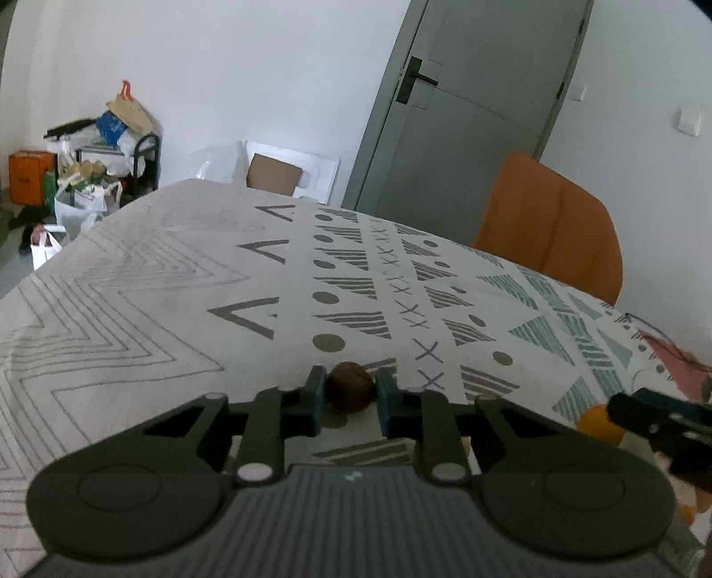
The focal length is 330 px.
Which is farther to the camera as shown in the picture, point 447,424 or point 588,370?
point 588,370

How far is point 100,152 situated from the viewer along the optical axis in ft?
3.925

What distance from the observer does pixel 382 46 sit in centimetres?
117.4

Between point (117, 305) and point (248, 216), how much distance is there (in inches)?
6.73

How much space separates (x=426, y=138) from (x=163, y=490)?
1637mm

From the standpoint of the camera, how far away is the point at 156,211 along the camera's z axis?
0.885ft

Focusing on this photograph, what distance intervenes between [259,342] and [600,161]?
149.6cm

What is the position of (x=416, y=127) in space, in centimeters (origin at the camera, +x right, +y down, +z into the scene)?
(29.7, -80.0, 139.6)

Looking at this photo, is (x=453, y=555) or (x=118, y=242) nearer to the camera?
(x=453, y=555)

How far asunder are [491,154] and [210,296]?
1.649 metres

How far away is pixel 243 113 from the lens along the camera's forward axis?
52.49 inches

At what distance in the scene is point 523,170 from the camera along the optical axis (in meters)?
0.605

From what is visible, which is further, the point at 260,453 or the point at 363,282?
the point at 363,282

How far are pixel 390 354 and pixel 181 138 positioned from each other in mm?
1694

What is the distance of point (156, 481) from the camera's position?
1.94 inches

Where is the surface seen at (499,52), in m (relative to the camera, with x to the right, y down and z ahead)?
(0.697, -1.174, 1.148)

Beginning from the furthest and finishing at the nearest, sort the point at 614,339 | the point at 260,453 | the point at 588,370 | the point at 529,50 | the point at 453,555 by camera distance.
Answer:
1. the point at 529,50
2. the point at 614,339
3. the point at 588,370
4. the point at 260,453
5. the point at 453,555

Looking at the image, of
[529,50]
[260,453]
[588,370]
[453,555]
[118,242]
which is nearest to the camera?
[453,555]

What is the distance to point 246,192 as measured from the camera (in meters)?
0.360

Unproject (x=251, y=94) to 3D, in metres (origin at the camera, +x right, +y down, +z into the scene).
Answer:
(-0.478, -0.951, 1.283)

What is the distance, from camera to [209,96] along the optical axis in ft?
4.155

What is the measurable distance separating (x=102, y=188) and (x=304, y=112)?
3.253ft

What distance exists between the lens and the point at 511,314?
0.299 meters
